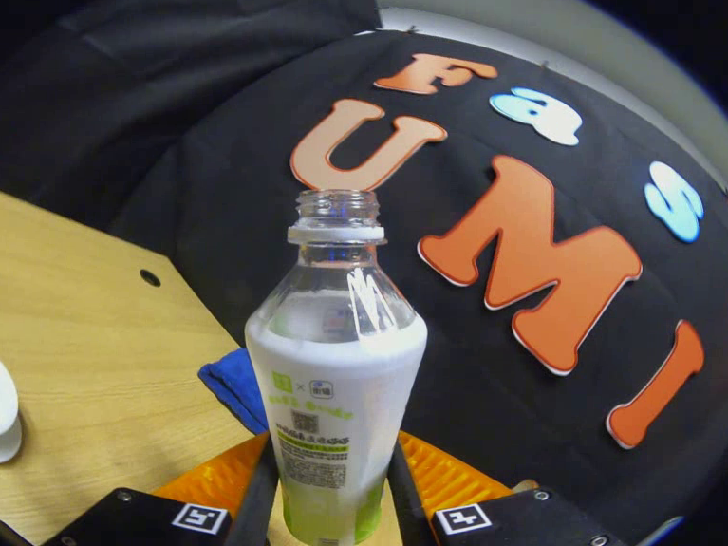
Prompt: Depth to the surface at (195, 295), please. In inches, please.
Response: 23 inches

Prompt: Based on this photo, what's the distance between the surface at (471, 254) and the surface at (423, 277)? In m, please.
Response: 0.09 meters

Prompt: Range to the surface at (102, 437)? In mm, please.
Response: 144 millimeters

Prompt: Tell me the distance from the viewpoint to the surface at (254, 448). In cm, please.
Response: 11 centimeters

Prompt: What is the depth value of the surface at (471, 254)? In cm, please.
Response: 46 centimeters

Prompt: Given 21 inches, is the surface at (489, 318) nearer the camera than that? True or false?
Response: true

